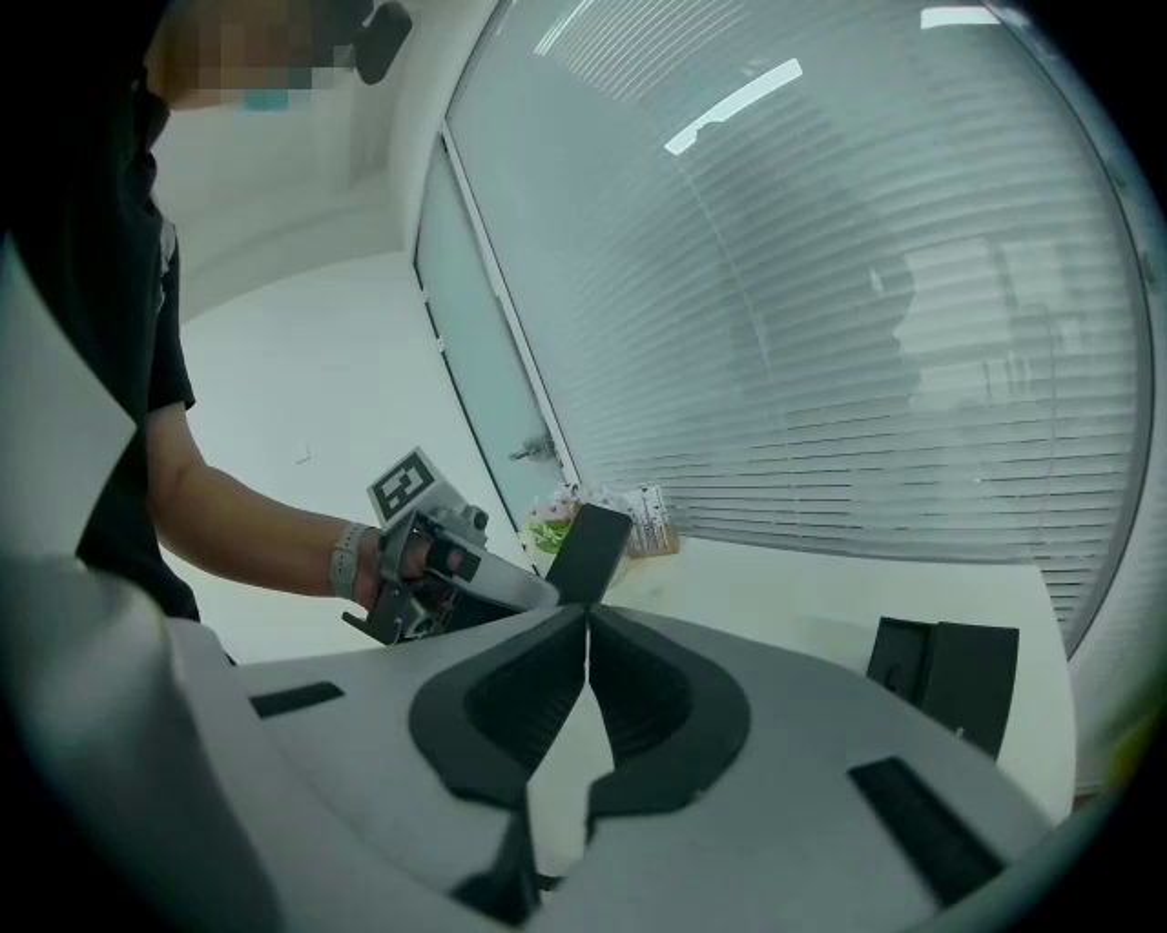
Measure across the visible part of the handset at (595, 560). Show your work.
Physical size ~ 4.5 cm
Edges: (561, 543), (615, 570)
Size in the image = sqrt((615 - 561)**2 + (570 - 543)**2) = 60 px
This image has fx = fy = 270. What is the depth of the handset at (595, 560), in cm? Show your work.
Depth = focal length * physical size / size in the image = 270 * 4.5 / 60 = 20.2 cm
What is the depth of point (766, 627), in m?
0.27
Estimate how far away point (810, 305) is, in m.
0.25
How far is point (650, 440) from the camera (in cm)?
54.2
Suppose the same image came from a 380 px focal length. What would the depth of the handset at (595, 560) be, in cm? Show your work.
Depth = focal length * physical size / size in the image = 380 * 4.5 / 60 = 28.5 cm
